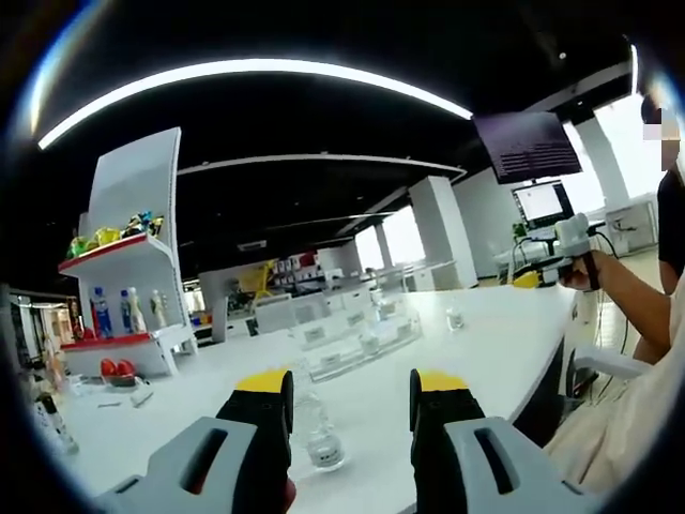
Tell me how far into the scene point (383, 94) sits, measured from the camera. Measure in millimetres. Approx. 2228 mm.
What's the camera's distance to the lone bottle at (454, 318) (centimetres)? Approx. 54.7 cm.
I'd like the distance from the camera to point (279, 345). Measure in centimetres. Approx. 84.9 cm.
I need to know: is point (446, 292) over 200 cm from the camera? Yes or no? No.
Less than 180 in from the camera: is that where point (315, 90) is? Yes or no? Yes.
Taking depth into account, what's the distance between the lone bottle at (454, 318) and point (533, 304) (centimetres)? Approx. 25.7 cm.
